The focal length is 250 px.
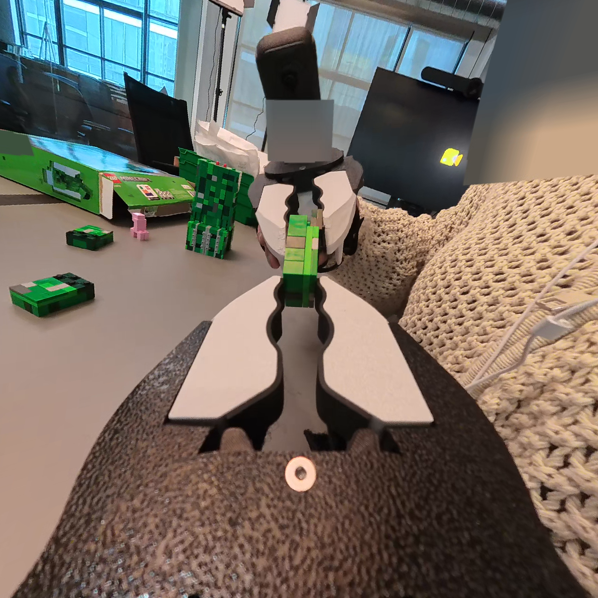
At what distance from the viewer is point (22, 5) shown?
3.57 meters

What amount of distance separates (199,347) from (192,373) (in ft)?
0.04

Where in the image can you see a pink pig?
(140, 225)

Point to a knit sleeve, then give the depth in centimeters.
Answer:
[486,289], 15.4 centimeters

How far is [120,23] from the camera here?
3694 millimetres

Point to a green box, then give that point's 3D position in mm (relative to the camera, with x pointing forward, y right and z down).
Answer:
(77, 178), at (434, -381, -207)

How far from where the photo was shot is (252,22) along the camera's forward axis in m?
3.44

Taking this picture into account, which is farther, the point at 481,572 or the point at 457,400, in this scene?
the point at 457,400

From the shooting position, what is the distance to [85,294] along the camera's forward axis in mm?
252

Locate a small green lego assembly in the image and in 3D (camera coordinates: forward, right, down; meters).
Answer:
(298, 266), at (0.122, 0.000, -0.015)

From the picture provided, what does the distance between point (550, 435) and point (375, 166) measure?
2951 millimetres

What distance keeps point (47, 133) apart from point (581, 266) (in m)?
4.06

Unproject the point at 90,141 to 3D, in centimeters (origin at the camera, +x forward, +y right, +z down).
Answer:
(288.5, -238.0, -179.7)

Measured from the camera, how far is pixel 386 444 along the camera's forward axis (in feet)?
0.21

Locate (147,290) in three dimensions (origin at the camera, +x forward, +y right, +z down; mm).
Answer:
(303, -181, -10)

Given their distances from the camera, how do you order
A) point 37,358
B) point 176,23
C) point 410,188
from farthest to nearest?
point 176,23 → point 410,188 → point 37,358

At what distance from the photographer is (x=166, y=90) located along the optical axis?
3.84 meters

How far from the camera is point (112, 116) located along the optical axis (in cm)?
311.8

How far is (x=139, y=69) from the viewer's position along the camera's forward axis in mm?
3886

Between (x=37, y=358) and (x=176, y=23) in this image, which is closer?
(x=37, y=358)

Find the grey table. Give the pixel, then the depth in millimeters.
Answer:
[126, 322], 247 millimeters

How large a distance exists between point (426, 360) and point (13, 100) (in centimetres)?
415.2
